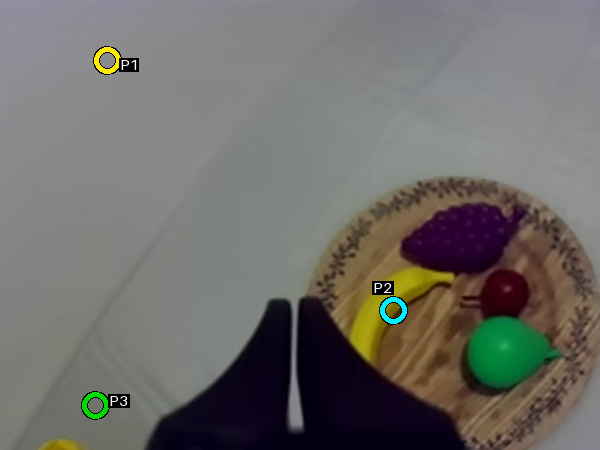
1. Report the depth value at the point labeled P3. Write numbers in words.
Fifty-five centimetres
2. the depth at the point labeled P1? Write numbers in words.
Forty-nine centimetres
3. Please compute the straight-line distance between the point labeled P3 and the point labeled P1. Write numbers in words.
Forty-four centimetres
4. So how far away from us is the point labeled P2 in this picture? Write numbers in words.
Forty-seven centimetres
